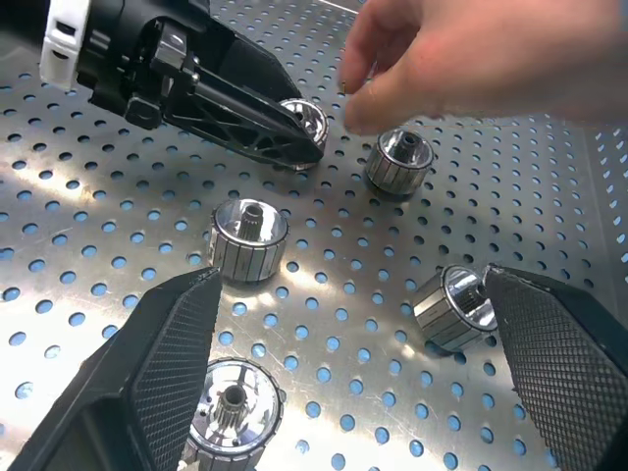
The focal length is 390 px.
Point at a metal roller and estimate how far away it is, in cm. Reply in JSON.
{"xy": [402, 156], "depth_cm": 22.2}
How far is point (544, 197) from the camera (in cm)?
27.0
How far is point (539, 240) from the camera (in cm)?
24.4
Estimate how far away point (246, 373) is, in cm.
13.8
